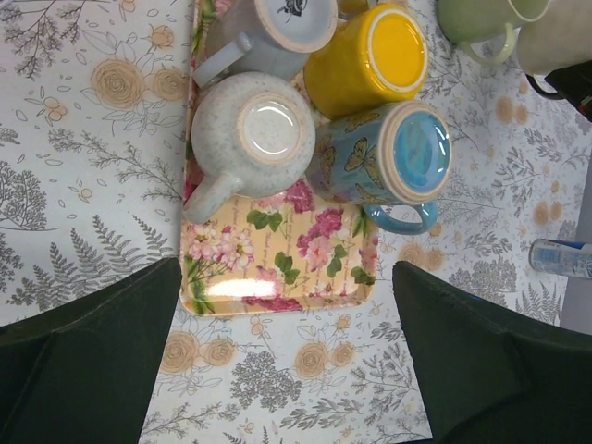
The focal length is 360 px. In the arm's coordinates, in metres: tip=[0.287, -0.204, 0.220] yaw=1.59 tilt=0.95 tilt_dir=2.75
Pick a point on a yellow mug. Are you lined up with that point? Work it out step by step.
Yellow mug: at (373, 64)
Where the gripper would land if lowered straight down: (182, 238)
Gap right in the image ≈ 0.135 m
Gap up in the image ≈ 0.144 m
Image right, in the arm's axes = (cos(yaw), sin(yaw)) = (cos(1.59), sin(1.59)) = (-0.019, 1.000)
Image up, in the arm's axes = (-sin(yaw), cos(yaw)) = (-1.000, -0.019)
Move = gap right * image right + gap up * image up = 0.135 * (-0.019, 1.000) + 0.144 * (-1.000, -0.019) = (-0.147, 0.132) m
New position = tip + move = (0.287, -0.204) + (-0.147, 0.132) = (0.140, -0.072) m
Length of the move = sqrt((-0.147)^2 + 0.132^2) = 0.198 m
Lined up (within 0.02 m)? 0.198 >= 0.02, so no
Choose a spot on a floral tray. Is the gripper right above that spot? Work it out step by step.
Floral tray: at (290, 250)
Where the gripper would land if lowered straight down: (182, 238)
Gap right in the image ≈ 0.111 m
Gap up in the image ≈ -0.016 m
Image right, in the arm's axes = (cos(yaw), sin(yaw)) = (cos(1.59), sin(1.59)) = (-0.019, 1.000)
Image up, in the arm's axes = (-sin(yaw), cos(yaw)) = (-1.000, -0.019)
Move = gap right * image right + gap up * image up = 0.111 * (-0.019, 1.000) + (-0.016) * (-1.000, -0.019) = (0.014, 0.111) m
New position = tip + move = (0.287, -0.204) + (0.014, 0.111) = (0.301, -0.093) m
Length of the move = sqrt(0.014^2 + 0.111^2) = 0.112 m
Lined up (within 0.02 m)? 0.112 >= 0.02, so no
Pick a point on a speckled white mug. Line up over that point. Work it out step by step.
Speckled white mug: at (253, 125)
Where the gripper would land if lowered straight down: (182, 238)
Gap right in the image ≈ 0.032 m
Gap up in the image ≈ 0.083 m
Image right, in the arm's axes = (cos(yaw), sin(yaw)) = (cos(1.59), sin(1.59)) = (-0.019, 1.000)
Image up, in the arm's axes = (-sin(yaw), cos(yaw)) = (-1.000, -0.019)
Move = gap right * image right + gap up * image up = 0.032 * (-0.019, 1.000) + 0.083 * (-1.000, -0.019) = (-0.084, 0.030) m
New position = tip + move = (0.287, -0.204) + (-0.084, 0.030) = (0.203, -0.174) m
Length of the move = sqrt((-0.084)^2 + 0.030^2) = 0.089 m
Lined up to begin with (within 0.02 m)? 0.089 >= 0.02, so no
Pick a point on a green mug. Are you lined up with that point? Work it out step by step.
Green mug: at (469, 22)
Where the gripper would land if lowered straight down: (182, 238)
Gap right in the image ≈ 0.313 m
Gap up in the image ≈ 0.241 m
Image right, in the arm's axes = (cos(yaw), sin(yaw)) = (cos(1.59), sin(1.59)) = (-0.019, 1.000)
Image up, in the arm's axes = (-sin(yaw), cos(yaw)) = (-1.000, -0.019)
Move = gap right * image right + gap up * image up = 0.313 * (-0.019, 1.000) + 0.241 * (-1.000, -0.019) = (-0.247, 0.308) m
New position = tip + move = (0.287, -0.204) + (-0.247, 0.308) = (0.040, 0.104) m
Length of the move = sqrt((-0.247)^2 + 0.308^2) = 0.395 m
Lined up (within 0.02 m)? 0.395 >= 0.02, so no
